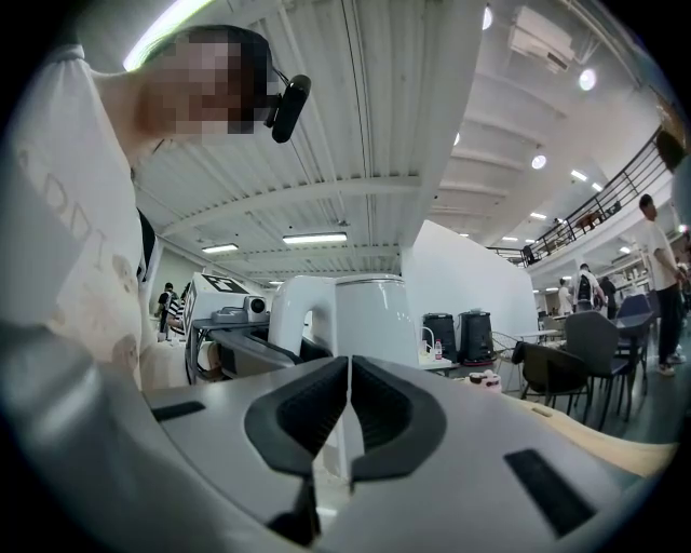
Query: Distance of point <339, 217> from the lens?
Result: Point <339, 217> sits about 2679 millimetres away.
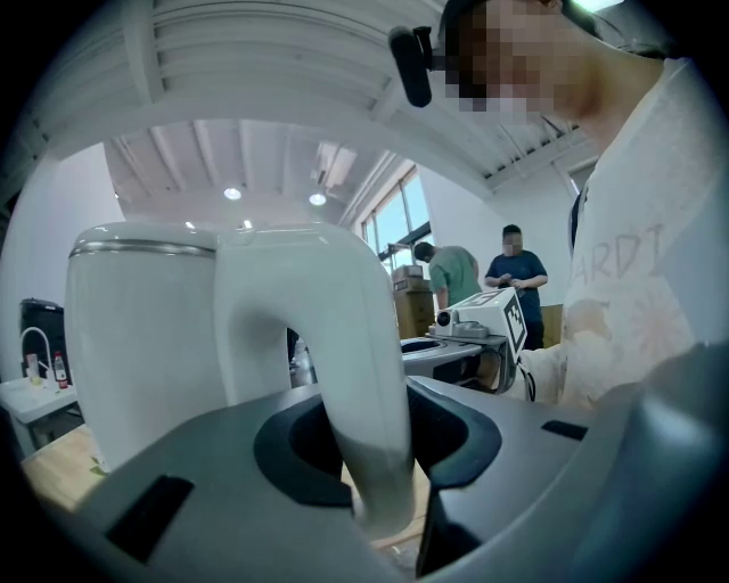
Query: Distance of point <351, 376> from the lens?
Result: Point <351, 376> sits about 66 millimetres away.
